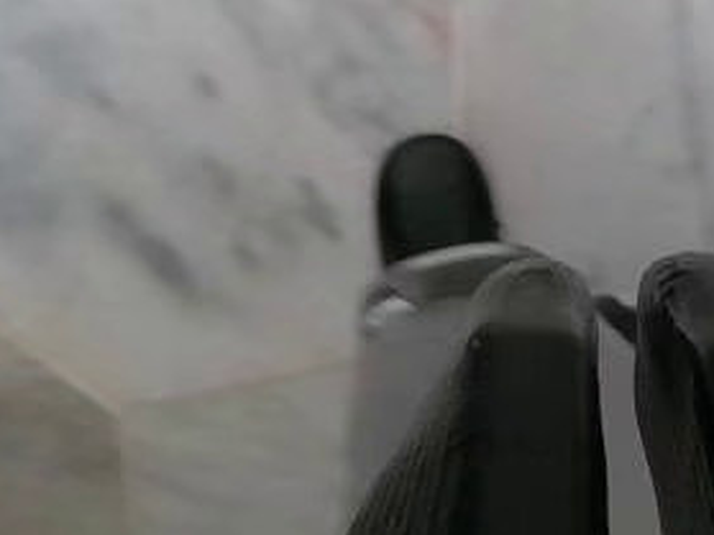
[request] How far does the camera sit from the surface at (707, 121)?
[reply] 60.7 centimeters
[request] between the surface at (1, 464) and the surface at (520, 362) which is further from camera
[reply] the surface at (1, 464)
[request] how far between the surface at (44, 444) and the surface at (533, 454)
[reply] 64.8 centimeters
[request] How far off is the surface at (44, 444) from whoever took this picture?
[reply] 67.5 centimeters
[request] How far from the surface at (559, 497) is the surface at (323, 254)?
[reply] 58.0 centimeters
[request] How far back from the lens is the surface at (559, 497)?
[reply] 6.3 centimeters
